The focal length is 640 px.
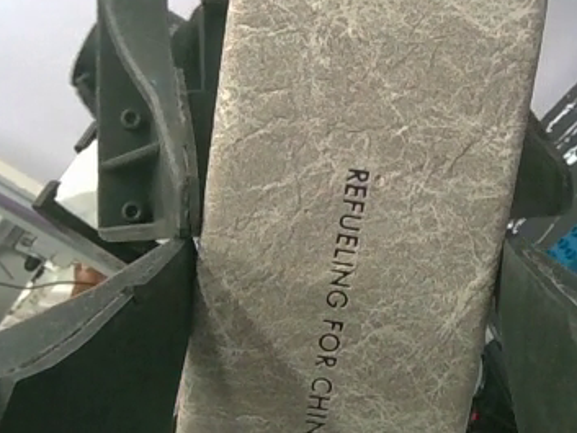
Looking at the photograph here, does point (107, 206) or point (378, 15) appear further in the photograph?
point (107, 206)

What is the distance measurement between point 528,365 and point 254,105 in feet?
0.247

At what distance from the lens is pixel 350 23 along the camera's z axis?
12.9 cm

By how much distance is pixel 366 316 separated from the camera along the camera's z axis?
0.467 feet

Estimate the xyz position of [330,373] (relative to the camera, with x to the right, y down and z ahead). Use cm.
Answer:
(1.0, 3.5, 14.7)

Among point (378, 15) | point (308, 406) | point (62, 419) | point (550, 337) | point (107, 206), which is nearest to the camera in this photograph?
point (62, 419)

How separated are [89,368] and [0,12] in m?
0.745

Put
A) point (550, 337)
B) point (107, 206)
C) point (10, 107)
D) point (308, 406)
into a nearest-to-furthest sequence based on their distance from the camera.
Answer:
point (550, 337) → point (308, 406) → point (107, 206) → point (10, 107)

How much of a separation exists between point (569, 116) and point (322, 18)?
2.185 ft

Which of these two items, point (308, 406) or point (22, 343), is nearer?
point (22, 343)

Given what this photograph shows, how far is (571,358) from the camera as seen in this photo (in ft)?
0.317

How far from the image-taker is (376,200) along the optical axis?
13.5 cm

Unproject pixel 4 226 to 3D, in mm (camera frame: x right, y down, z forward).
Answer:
(-427, 13, 1013)

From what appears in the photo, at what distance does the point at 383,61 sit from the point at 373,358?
0.215 feet

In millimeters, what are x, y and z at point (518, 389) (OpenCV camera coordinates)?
(47, 35, 129)

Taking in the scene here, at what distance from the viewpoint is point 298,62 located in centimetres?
13.2

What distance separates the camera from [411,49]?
0.421 feet

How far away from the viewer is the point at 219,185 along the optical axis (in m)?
0.138

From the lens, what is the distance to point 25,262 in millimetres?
1068

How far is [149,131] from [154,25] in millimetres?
33

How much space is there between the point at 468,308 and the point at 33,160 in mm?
769

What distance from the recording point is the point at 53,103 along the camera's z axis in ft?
2.571

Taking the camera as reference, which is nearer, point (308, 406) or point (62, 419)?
point (62, 419)
